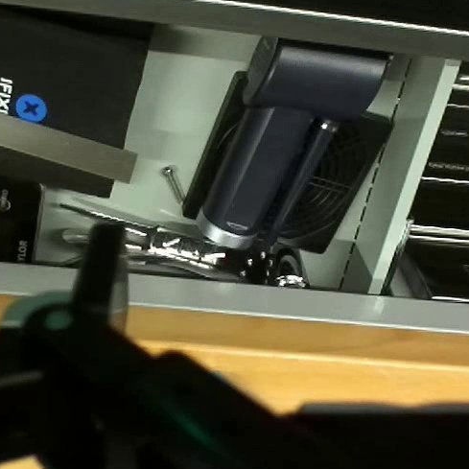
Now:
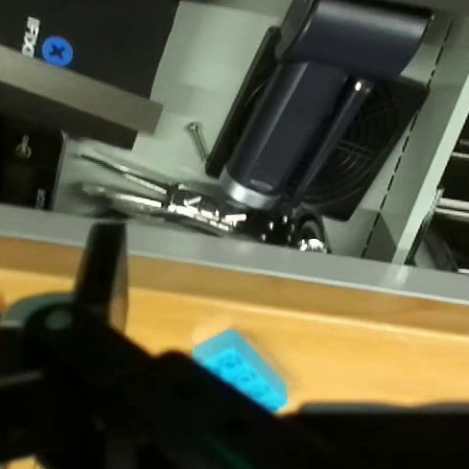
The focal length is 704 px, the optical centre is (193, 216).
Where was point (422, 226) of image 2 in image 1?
[395, 255]
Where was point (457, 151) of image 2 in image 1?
[427, 175]
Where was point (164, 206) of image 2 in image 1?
[144, 249]
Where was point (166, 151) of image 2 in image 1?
[143, 195]
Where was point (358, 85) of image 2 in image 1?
[324, 125]
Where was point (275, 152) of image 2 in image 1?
[248, 194]
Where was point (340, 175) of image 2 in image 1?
[314, 209]
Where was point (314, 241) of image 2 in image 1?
[291, 276]
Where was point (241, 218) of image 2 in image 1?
[220, 256]
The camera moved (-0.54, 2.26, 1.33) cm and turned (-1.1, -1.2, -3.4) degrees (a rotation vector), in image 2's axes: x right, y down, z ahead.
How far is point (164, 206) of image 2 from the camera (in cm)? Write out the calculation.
Match in image 1: (144, 249)
Lens distortion: small
Without the rotation = (144, 249) rotated by (1.1, 1.2, 3.4) degrees = (157, 233)
Shift in y = 233 - 206 = 27 px
Pixels from centre = 233 - 216 = 17 px
Depth = (focal length × move down - pixels from centre × move ahead) / shift = (704 × 2.26 - 17 × 1.33) / 27 = (1591.04 - 22.61) / 27 = 1568.43 / 27 = 58.1 cm
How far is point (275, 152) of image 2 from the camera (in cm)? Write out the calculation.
Match in image 1: (248, 194)
Lens distortion: small
Without the rotation = (248, 194) rotated by (1.1, 1.2, 3.4) degrees = (265, 184)
Shift in y = 184 - 152 = 32 px
Pixels from centre = 184 - 216 = -32 px
Depth = (focal length × move down - pixels from centre × move ahead) / shift = (704 × 2.26 - (-32) × 1.33) / 32 = (1591.04 - (-42.56)) / 32 = 1633.6 / 32 = 51.0 cm
